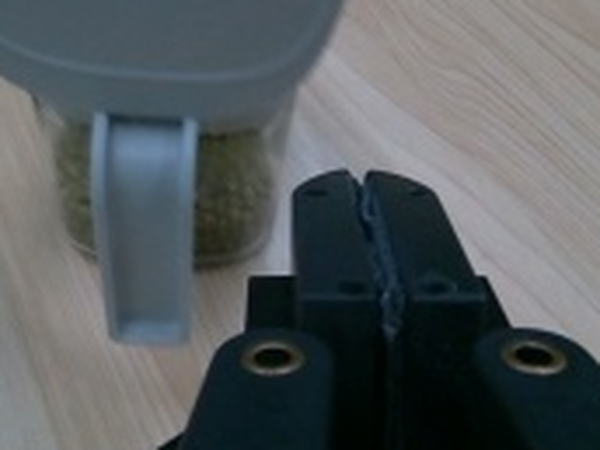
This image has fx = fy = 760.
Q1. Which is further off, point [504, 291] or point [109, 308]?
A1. point [504, 291]

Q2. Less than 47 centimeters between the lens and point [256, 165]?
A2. yes

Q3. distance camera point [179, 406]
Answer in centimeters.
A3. about 22.5 centimeters

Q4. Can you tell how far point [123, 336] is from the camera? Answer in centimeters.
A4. about 20.1 centimeters

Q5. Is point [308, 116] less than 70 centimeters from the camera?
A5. yes

